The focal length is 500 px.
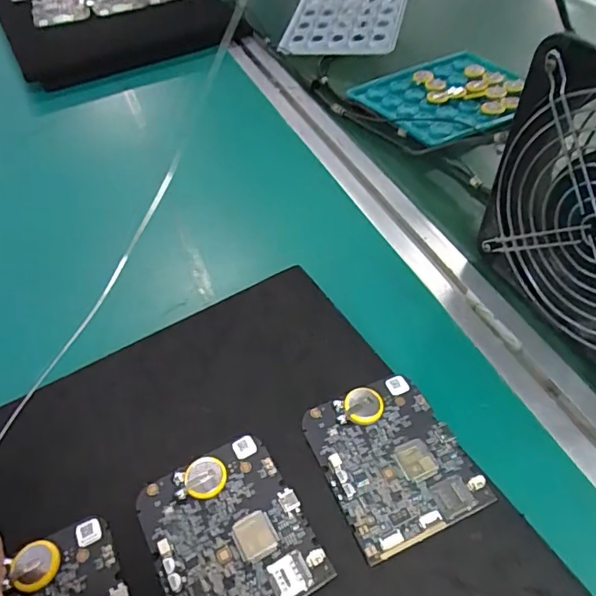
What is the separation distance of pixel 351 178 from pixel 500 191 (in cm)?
14.6

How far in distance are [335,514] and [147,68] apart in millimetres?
529

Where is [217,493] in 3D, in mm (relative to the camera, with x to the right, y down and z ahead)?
(-38, 93, 236)

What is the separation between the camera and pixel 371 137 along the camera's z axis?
1.464ft

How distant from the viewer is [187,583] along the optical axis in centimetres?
21.1

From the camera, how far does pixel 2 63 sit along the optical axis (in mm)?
672

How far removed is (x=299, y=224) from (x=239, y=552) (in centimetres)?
48.1

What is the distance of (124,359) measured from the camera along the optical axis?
29.9 cm

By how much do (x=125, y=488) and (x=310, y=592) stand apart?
10.1 centimetres

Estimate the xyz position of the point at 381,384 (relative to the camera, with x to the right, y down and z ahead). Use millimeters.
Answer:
(46, 48, 273)

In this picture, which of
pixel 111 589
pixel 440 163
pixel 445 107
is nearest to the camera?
pixel 111 589

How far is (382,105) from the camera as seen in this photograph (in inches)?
18.74

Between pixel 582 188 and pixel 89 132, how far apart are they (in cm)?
56.0

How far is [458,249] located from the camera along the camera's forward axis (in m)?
0.35

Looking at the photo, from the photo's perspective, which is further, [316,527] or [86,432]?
[86,432]

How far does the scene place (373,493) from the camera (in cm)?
23.2

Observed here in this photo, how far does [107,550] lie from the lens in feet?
0.73

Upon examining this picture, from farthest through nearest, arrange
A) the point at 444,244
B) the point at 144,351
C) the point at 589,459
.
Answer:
the point at 444,244 → the point at 144,351 → the point at 589,459

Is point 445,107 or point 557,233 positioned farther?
point 445,107

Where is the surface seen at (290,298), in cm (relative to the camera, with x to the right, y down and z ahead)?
(-0.5, 0.0, 32.2)

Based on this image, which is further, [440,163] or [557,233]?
[440,163]

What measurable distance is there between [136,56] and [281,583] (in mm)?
541

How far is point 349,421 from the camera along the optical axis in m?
0.26
